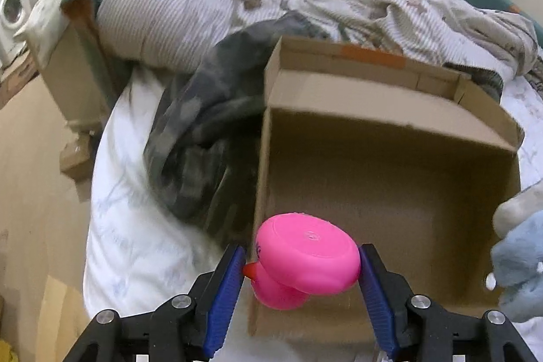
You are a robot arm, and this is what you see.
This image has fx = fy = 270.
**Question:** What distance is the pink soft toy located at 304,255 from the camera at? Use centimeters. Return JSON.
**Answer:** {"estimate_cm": 9.8}

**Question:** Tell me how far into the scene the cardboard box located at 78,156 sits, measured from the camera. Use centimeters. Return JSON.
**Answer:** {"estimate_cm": 69.4}

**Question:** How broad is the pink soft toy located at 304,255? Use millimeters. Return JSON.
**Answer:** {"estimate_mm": 49}

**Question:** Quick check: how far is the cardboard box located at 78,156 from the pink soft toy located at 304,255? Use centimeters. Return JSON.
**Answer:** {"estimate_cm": 97.5}

